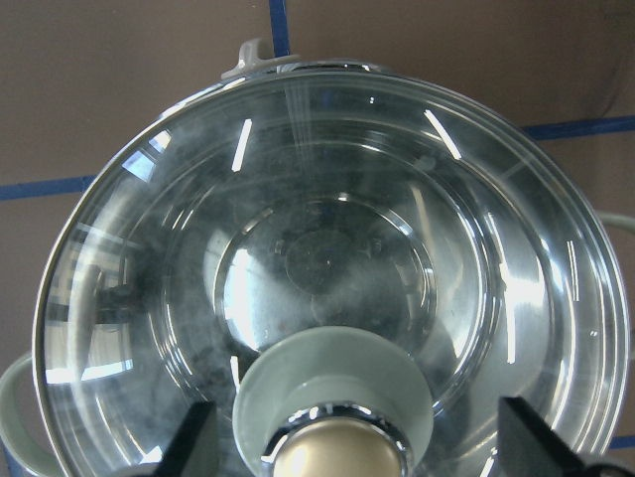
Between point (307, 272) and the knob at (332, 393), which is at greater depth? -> Point (307, 272) is deeper.
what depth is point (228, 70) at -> I'd say 293 millimetres.
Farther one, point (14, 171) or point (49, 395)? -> Point (14, 171) is the farther one.
